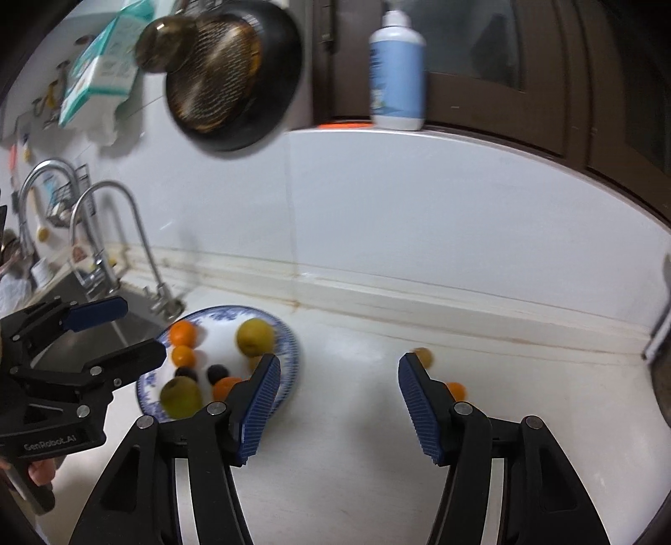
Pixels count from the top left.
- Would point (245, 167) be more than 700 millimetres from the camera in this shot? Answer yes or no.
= No.
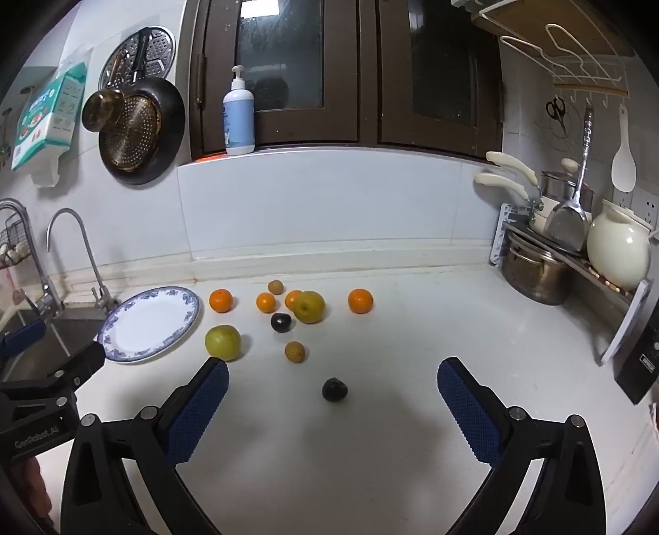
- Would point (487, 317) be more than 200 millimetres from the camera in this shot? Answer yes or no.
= Yes.
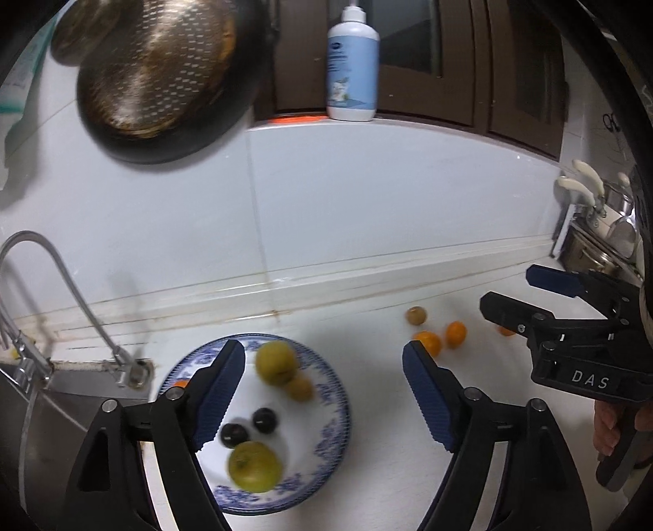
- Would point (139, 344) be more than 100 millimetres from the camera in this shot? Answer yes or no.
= Yes.
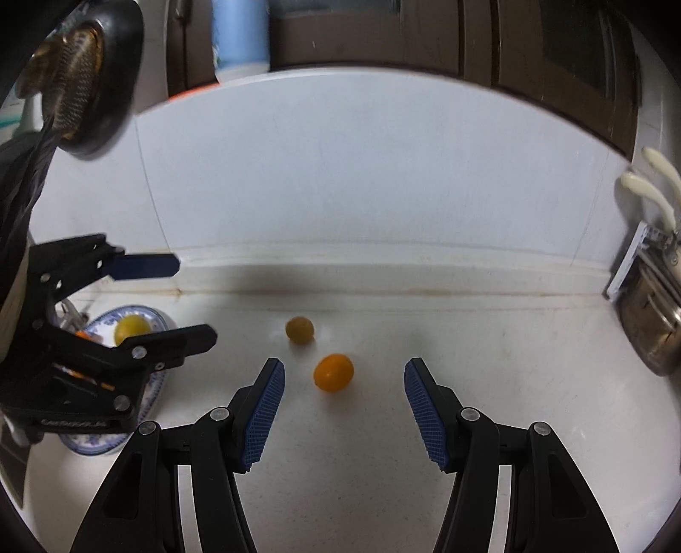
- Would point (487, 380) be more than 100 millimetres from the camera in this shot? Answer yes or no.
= Yes.
